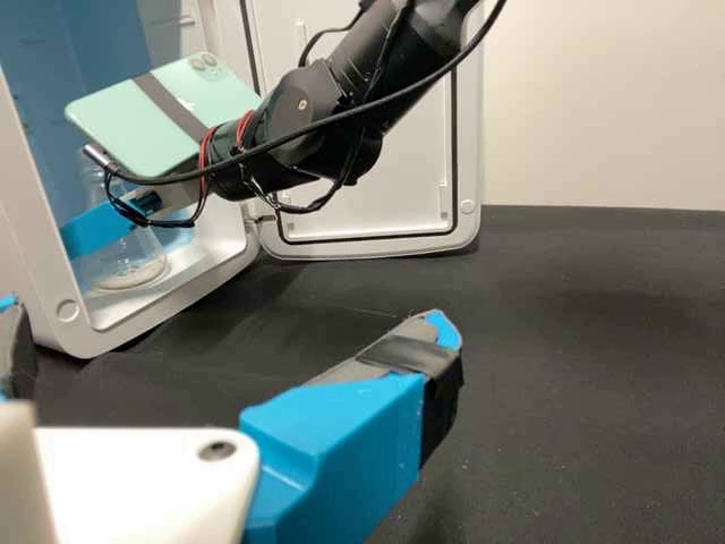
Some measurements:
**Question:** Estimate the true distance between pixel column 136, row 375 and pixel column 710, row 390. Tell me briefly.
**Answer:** About 43.3 centimetres, straight-line.

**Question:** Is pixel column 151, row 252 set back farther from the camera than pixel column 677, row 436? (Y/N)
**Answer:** Y

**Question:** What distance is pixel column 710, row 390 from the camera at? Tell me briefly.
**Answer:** It's 34.8 centimetres away.

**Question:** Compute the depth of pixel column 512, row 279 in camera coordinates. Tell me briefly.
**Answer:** 53.3 centimetres.

